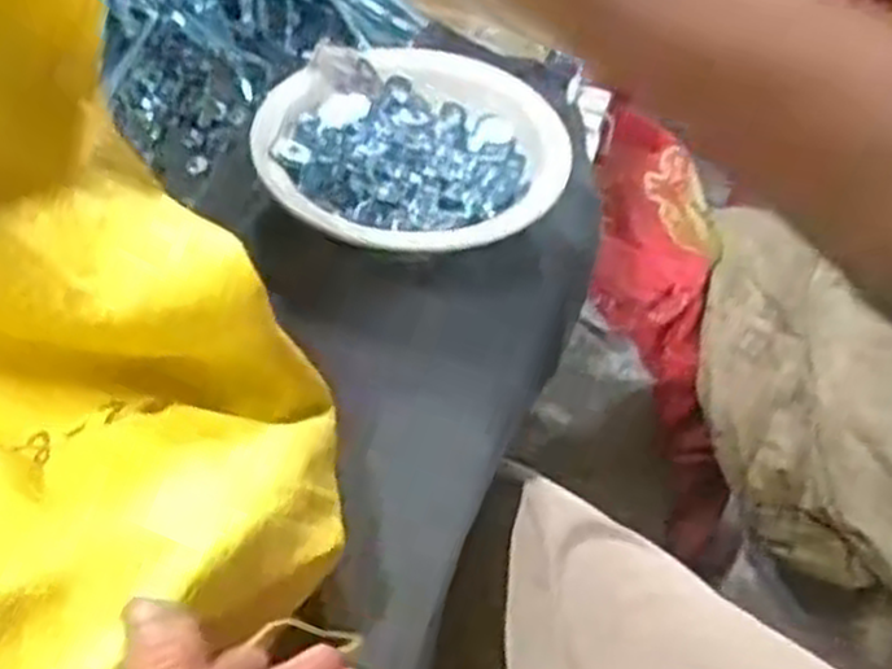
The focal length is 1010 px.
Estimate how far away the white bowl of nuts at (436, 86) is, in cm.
57.6
